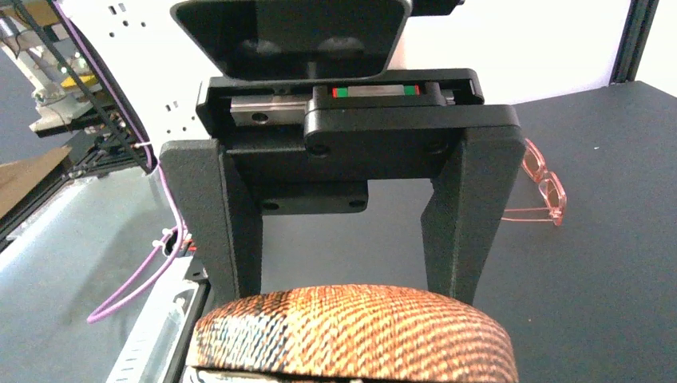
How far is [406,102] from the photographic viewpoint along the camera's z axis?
0.335ft

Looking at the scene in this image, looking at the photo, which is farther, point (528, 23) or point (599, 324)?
point (528, 23)

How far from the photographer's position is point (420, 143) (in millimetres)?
105

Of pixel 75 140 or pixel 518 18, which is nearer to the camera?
pixel 518 18

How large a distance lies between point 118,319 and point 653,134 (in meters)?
0.793

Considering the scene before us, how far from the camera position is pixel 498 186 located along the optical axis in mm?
103

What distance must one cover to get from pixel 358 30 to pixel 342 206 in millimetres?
76

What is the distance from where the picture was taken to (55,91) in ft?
3.691

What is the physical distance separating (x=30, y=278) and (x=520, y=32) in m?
0.942

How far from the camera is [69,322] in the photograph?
453 mm

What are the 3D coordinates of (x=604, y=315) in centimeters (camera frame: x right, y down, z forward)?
(25.1, 11.4, 31.7)

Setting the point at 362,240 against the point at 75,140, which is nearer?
the point at 362,240

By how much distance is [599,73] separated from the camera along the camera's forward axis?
2.253 ft

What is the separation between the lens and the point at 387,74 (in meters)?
0.107

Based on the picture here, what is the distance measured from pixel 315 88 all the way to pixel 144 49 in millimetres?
338

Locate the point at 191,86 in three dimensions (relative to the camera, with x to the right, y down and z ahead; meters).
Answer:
(-0.161, -0.119, 0.387)

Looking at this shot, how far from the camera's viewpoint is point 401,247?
43.6 centimetres

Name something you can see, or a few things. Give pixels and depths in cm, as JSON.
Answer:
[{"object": "table", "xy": [615, 272], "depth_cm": 34.8}]
